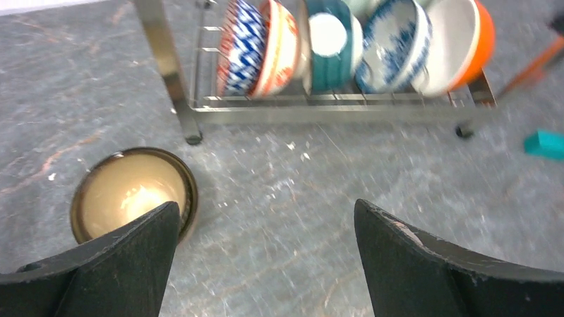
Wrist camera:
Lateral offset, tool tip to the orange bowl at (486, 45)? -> right: 23.9 cm
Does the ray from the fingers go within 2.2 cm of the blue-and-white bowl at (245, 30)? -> no
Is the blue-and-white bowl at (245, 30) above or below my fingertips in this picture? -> above
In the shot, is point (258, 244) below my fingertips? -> yes
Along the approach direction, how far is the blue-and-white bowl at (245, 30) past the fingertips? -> roughly 23.3 cm
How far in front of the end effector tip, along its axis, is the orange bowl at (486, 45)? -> roughly 23.1 cm
